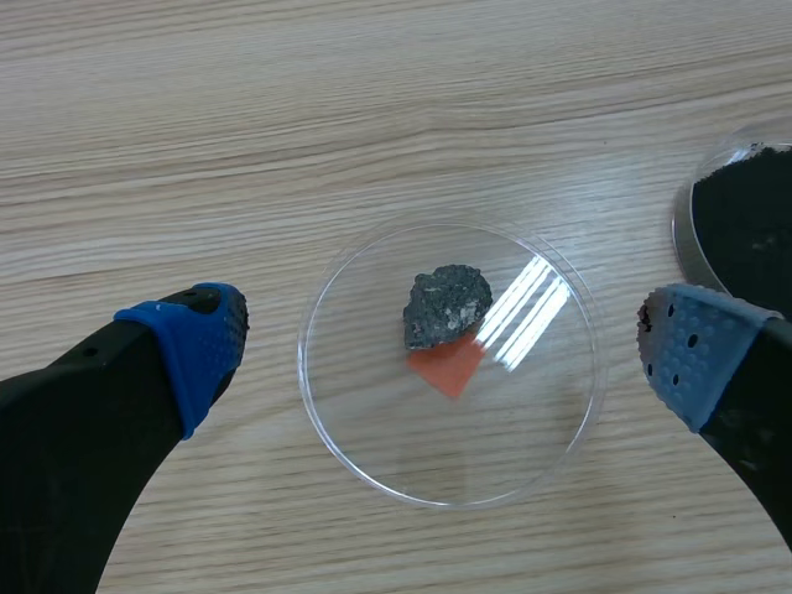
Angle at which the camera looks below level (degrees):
68°
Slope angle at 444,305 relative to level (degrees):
10°
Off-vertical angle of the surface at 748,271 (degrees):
87°
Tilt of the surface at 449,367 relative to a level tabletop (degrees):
1°
